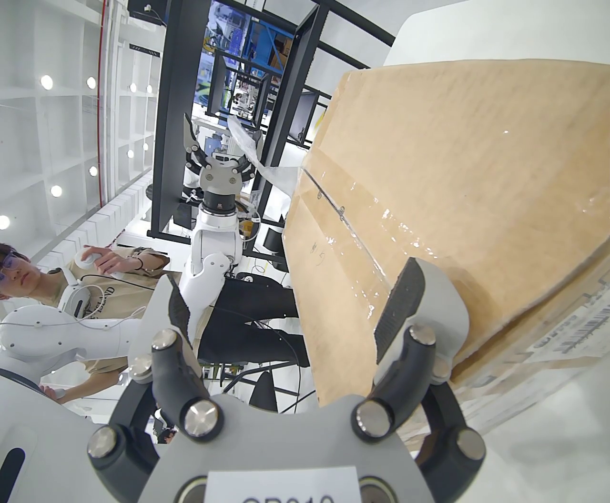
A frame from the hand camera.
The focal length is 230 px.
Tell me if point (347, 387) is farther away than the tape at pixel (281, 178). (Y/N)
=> N.
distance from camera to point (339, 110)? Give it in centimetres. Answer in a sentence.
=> In this image, the depth of point (339, 110) is roughly 25.9 cm.
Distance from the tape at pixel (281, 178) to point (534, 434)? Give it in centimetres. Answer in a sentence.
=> As the crow flies, point (534, 434) to the tape at pixel (281, 178) is 38.2 cm.
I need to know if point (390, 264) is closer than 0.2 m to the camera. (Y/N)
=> Y.
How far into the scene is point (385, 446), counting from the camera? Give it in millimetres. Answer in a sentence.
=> Point (385, 446) is at a depth of 56 mm.
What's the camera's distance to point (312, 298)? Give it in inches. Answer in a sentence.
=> The range from the camera to point (312, 298) is 9.2 in.
